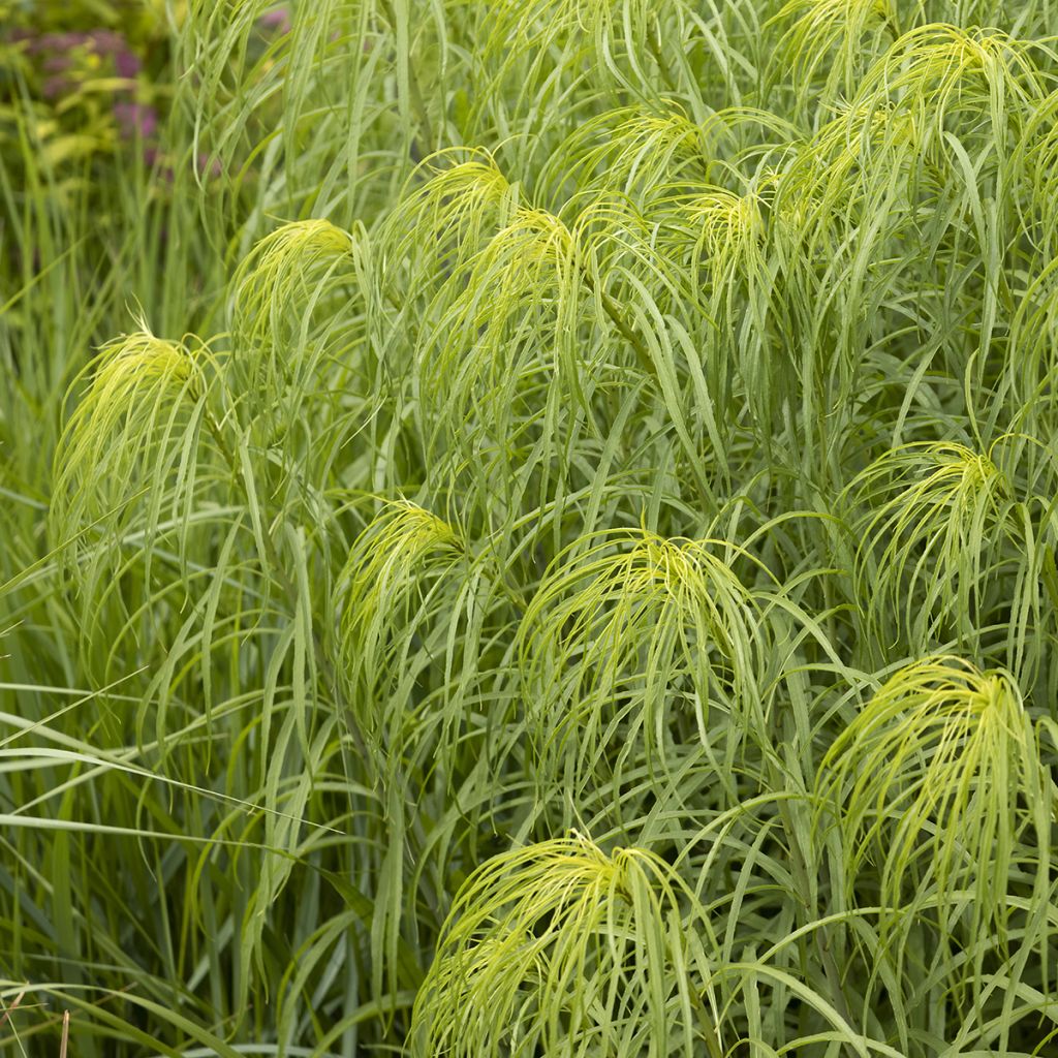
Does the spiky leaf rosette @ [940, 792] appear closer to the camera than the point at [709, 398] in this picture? Yes.
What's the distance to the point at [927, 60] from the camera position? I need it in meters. Its depth is about 1.657 m.
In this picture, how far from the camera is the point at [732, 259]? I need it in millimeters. I'd say 1636 mm.
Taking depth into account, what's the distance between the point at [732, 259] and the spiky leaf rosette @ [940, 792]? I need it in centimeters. Just about 48.9 cm.
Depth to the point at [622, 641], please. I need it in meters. Somewhere near 1.476 m.
